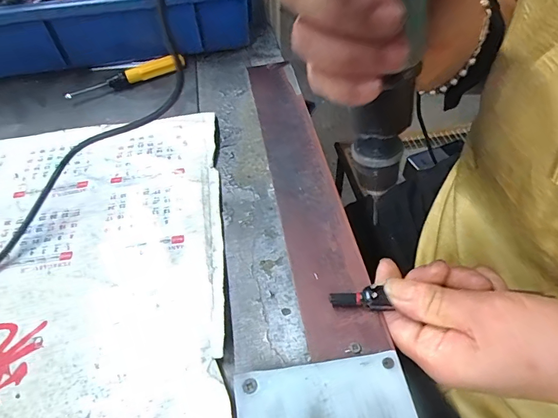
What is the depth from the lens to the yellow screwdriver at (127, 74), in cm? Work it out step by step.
Edges: (65, 98), (175, 61)
True span across the view ~ 12.3 cm
Apparent span = sqrt((175 - 65)**2 + (98 - 61)**2) = 116 px
Focal length ~ 400 px
Distance from the camera = focal length * true span / apparent span = 400 * 12.3 / 116 = 42.4 cm
